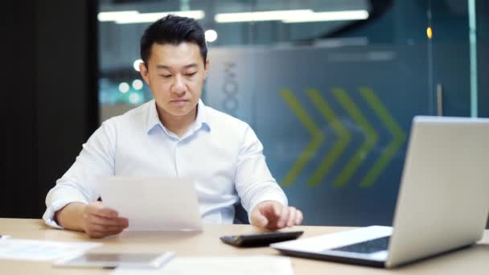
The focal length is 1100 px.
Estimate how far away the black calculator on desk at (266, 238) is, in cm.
169.1
